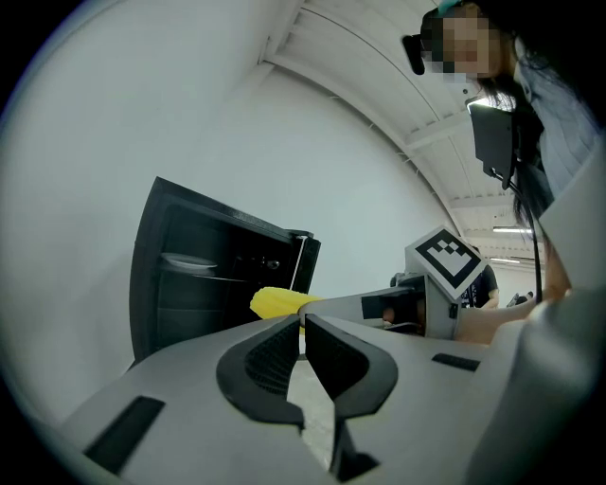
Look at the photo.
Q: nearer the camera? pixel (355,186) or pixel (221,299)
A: The nearer one is pixel (221,299).
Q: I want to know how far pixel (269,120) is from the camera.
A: Approximately 97 cm.
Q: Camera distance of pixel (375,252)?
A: It's 145 cm away.
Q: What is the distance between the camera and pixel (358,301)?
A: Somewhere near 12 cm.
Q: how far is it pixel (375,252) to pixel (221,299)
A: About 146 cm, straight-line.
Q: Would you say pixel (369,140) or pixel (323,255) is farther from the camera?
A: Looks like pixel (369,140).
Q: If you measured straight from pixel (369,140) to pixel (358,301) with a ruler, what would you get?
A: Just about 196 cm.
